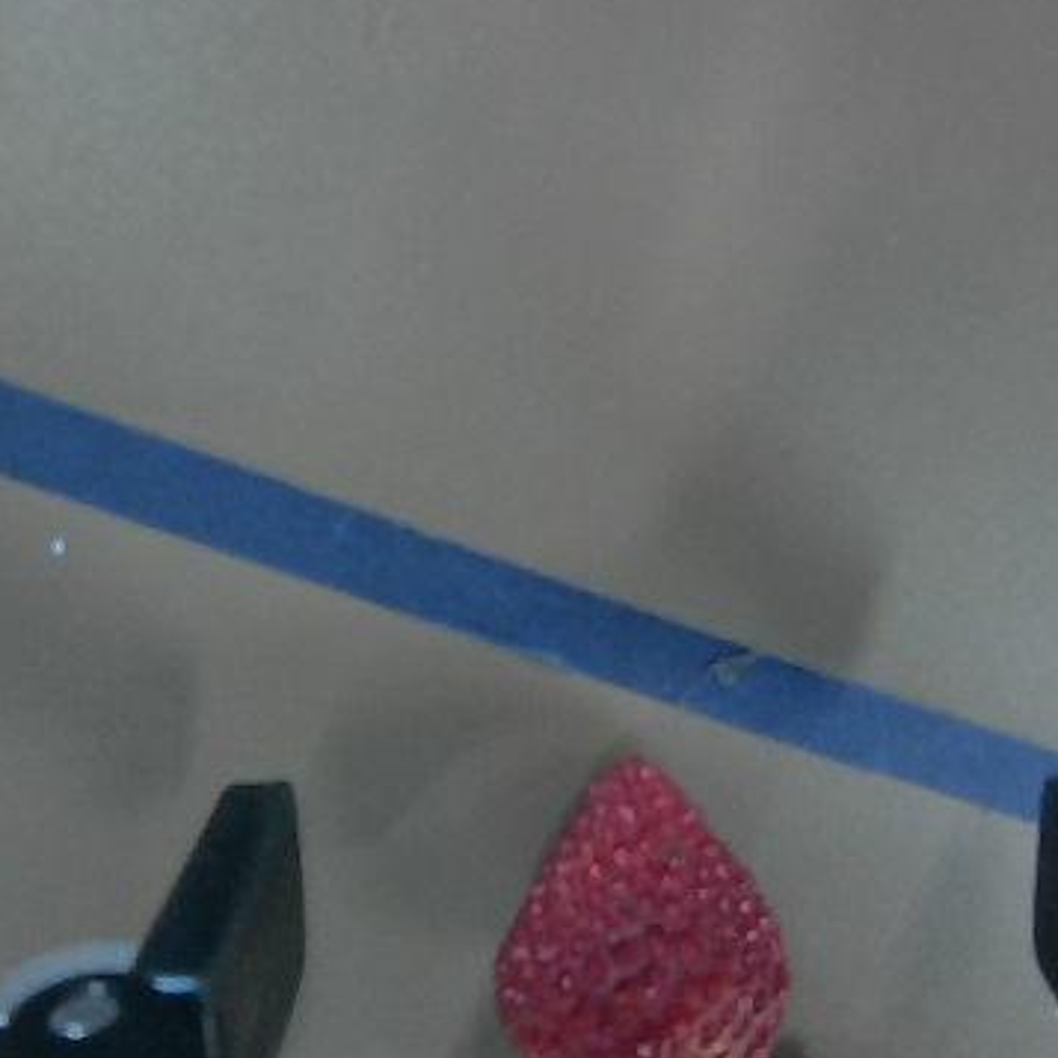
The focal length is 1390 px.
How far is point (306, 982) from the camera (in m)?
0.166
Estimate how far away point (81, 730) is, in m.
0.150
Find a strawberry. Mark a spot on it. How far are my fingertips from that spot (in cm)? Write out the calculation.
Where the fingertips would meet: pixel (666, 833), depth ≈ 15.9 cm
Strawberry: pixel (644, 976), depth ≈ 14.4 cm
Forward = object depth - fingertip depth = 14.4 - 15.9 = -1.5 cm
Right of the fingertips ≈ -0.3 cm
Down from the fingertips ≈ 1.1 cm
Distance = √(forward² + right² + down²) = √((-1.5)² + (-0.3)² + 1.1²) = 1.9 cm
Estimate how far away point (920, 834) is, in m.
0.167
